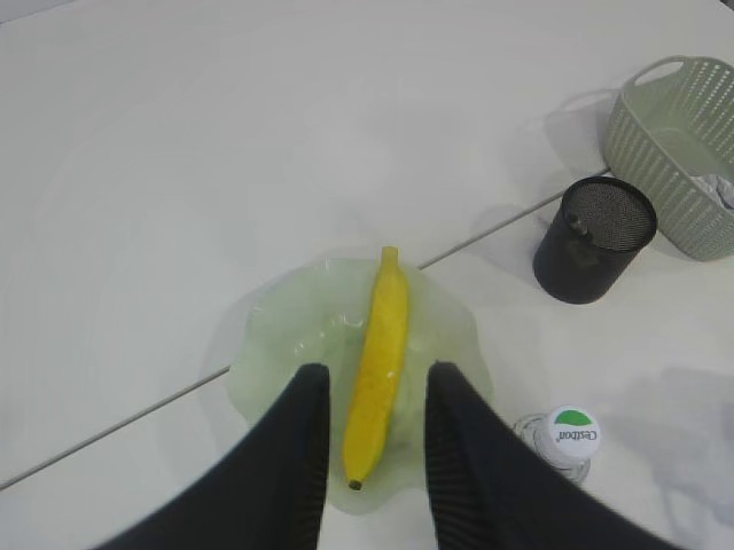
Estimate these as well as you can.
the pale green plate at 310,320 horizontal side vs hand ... left
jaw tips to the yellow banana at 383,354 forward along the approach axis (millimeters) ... 334
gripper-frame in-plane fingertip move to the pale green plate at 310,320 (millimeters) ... left 59, down 177
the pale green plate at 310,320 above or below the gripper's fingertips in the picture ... above
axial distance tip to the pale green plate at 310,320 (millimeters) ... 375
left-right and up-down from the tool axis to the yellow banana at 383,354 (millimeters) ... right 10, down 189
